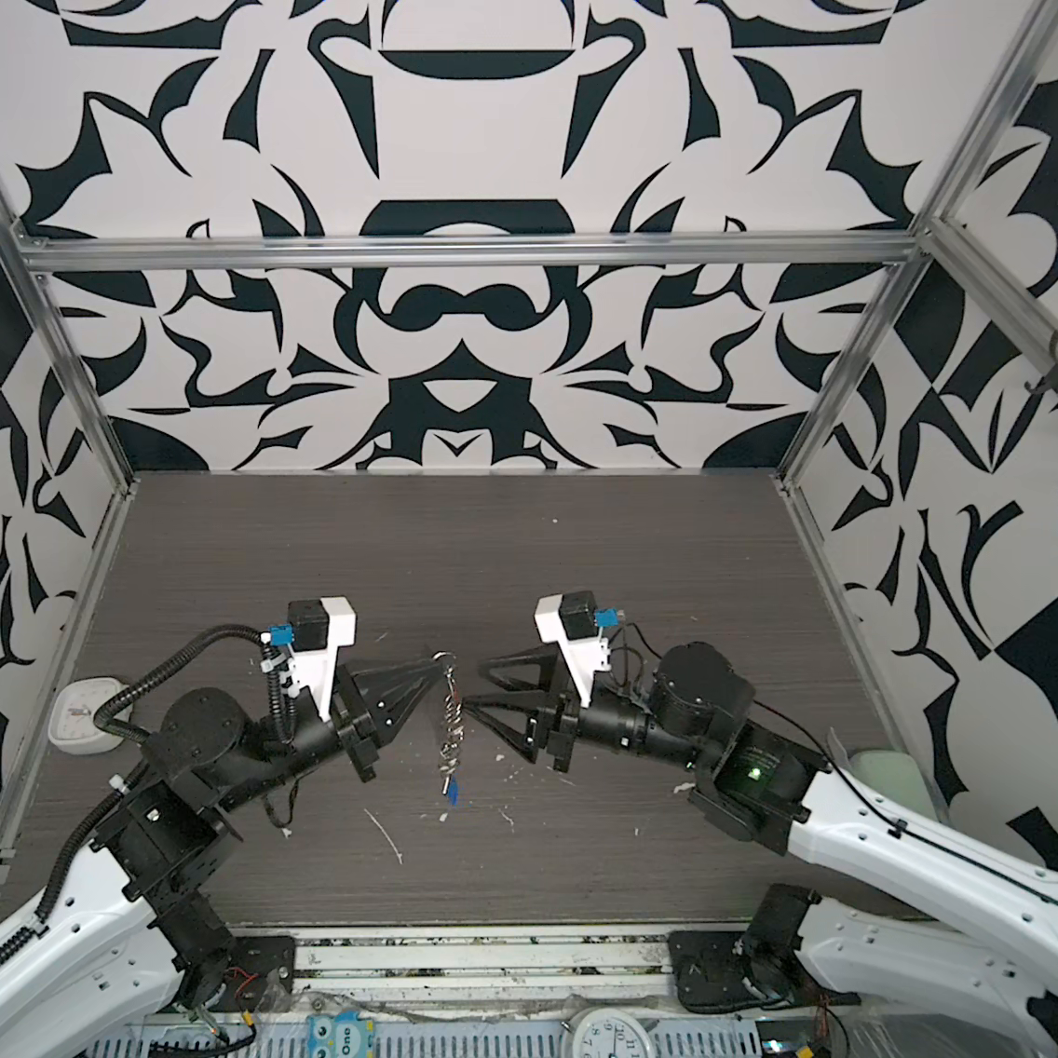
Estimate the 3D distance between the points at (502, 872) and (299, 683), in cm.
42.2
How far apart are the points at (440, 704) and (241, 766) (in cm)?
17.4
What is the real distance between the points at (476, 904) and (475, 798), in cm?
12.0
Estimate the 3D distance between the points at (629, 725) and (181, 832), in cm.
36.0
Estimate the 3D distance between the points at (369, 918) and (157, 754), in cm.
42.6
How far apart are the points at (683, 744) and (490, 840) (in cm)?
35.9
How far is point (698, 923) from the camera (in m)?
0.792
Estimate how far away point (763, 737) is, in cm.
57.4
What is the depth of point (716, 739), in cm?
54.2
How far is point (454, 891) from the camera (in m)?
0.804
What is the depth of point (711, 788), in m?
0.550
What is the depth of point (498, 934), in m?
0.782
